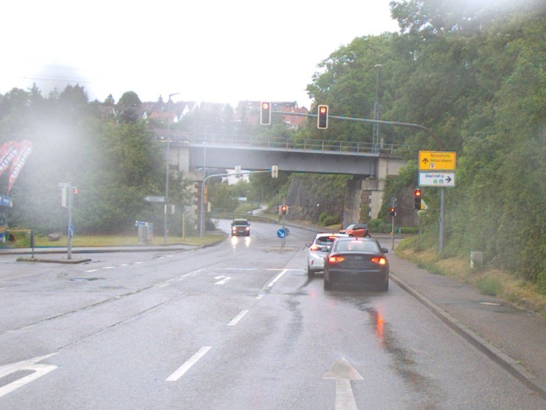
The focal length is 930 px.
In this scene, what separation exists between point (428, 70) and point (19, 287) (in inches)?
1232

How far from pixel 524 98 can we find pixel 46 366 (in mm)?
17632

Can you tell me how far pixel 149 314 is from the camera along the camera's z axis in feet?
57.4

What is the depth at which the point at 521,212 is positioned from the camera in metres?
25.2

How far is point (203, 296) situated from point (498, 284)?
781 centimetres

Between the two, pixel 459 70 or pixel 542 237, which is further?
pixel 459 70

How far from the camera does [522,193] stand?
2448 cm

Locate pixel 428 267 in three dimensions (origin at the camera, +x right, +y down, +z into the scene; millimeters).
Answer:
(6138, 2340, 36052)

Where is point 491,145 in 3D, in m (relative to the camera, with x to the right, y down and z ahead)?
(7.61, -1.97, 31.90)

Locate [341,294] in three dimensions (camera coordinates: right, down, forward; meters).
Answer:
(1.83, 2.26, 24.47)

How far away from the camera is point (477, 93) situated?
45.5 meters

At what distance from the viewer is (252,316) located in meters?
17.2

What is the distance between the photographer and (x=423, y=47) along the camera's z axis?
174 feet

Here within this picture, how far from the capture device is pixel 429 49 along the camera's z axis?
51.2m

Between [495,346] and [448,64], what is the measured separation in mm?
38152

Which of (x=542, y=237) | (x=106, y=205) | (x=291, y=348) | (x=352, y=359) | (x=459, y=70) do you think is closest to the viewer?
(x=352, y=359)

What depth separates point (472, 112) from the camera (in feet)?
148

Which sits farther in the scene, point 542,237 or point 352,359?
point 542,237

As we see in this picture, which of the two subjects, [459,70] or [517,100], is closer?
[517,100]

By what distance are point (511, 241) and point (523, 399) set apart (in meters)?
18.5

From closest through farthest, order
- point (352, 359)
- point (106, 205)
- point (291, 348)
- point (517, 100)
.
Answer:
1. point (352, 359)
2. point (291, 348)
3. point (517, 100)
4. point (106, 205)

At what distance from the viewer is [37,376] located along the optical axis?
10228 mm

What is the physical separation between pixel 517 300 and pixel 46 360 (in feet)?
43.4
